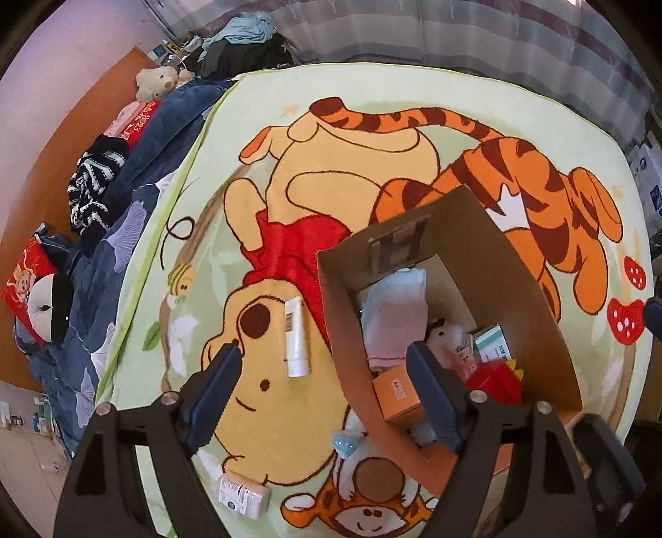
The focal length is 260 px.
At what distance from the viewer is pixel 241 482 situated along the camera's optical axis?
28.4 centimetres

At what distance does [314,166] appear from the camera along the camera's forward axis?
435mm

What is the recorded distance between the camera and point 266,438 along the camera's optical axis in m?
0.303

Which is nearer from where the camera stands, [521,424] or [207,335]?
[521,424]

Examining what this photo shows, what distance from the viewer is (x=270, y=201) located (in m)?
0.431

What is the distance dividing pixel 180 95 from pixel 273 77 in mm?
378

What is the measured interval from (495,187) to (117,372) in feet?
2.800

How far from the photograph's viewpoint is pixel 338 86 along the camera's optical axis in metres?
0.512

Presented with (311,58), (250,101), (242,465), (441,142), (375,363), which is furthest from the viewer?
(311,58)

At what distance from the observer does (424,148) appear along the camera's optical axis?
1.299 ft

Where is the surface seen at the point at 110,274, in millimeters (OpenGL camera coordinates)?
(-589, 9, -511)

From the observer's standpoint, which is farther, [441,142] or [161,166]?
[161,166]

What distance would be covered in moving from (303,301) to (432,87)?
0.572 metres

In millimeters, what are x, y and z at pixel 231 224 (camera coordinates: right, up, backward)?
(-172, 97, -436)

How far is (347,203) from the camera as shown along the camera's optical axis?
1.296 ft

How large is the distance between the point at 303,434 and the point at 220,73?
1.272 metres

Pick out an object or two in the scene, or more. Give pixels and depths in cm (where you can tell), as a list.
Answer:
- brown cardboard box [521, 286]
- teddy bear [157, 83]
- blanket [331, 83]: 52.3 cm
- white tube [296, 337]: 33.3 cm
- orange carton [399, 397]: 20.4 cm
- white bottle [244, 495]

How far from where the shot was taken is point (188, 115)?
0.649 metres
